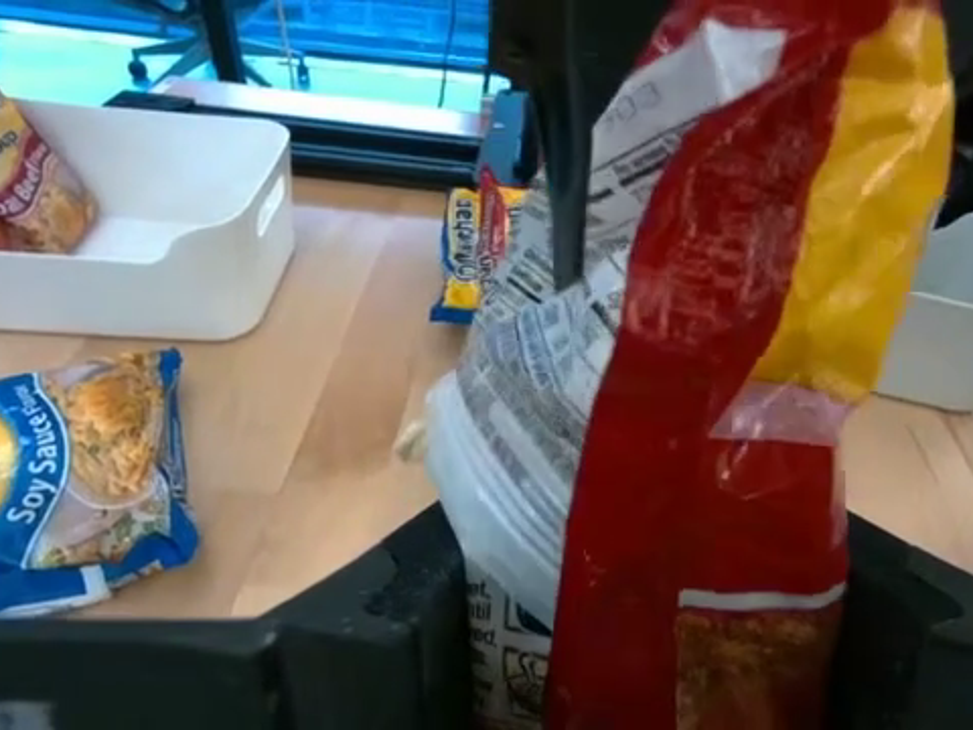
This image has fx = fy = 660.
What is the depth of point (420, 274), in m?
0.46
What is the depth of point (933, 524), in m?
0.35
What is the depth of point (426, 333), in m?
0.42
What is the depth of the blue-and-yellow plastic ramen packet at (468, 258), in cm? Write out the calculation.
Real size ~ 9.0 cm
Endpoints: (451, 321), (492, 177)
Size in pixels = sqrt((492 - 451)**2 + (321 - 177)**2) = 150 px
Distance from the camera = focal length * real size / size in pixels = 660 * 9.0 / 150 = 39.6 cm
